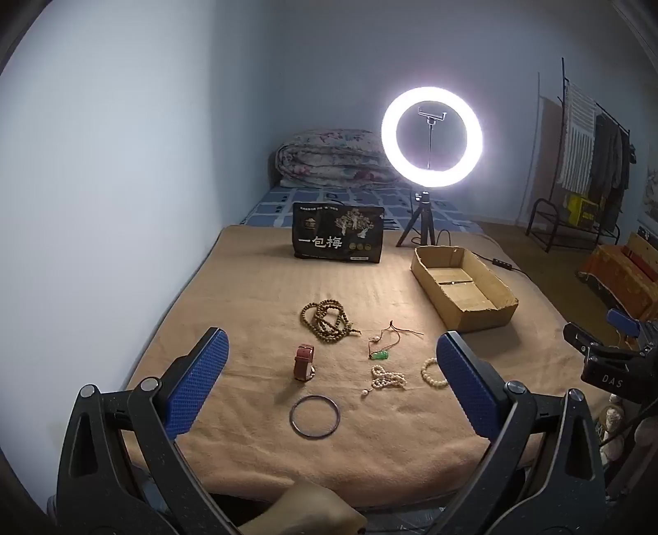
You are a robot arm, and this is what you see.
point x=131, y=369 or point x=206, y=136 farther away - point x=206, y=136
point x=378, y=270 depth from viewpoint - 634 millimetres
viewer distance to point x=165, y=243 - 470 millimetres
point x=360, y=107 distance from viewpoint - 1515 millimetres
distance between point x=165, y=243 and point x=360, y=107 - 1561 millimetres
point x=488, y=137-point x=252, y=204 closer to camera - point x=252, y=204
